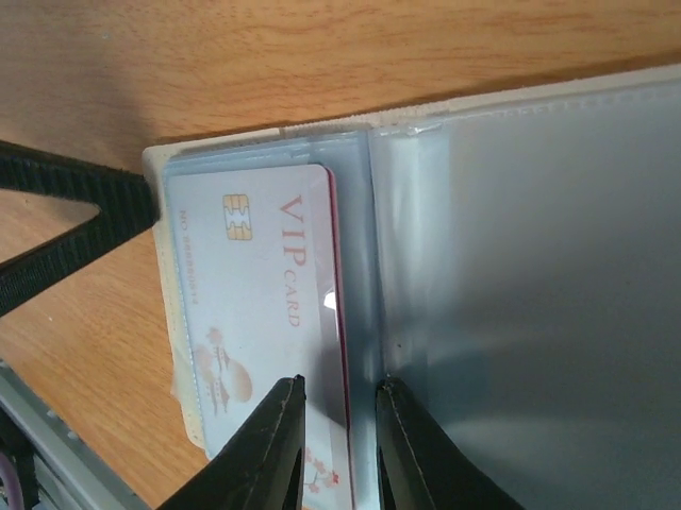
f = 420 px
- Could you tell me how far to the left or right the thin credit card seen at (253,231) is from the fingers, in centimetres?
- Left by 2.1 cm
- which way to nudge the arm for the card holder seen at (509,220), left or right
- Right
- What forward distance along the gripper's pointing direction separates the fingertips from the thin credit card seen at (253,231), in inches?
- ~0.9 in
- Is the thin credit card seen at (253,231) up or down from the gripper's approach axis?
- Up
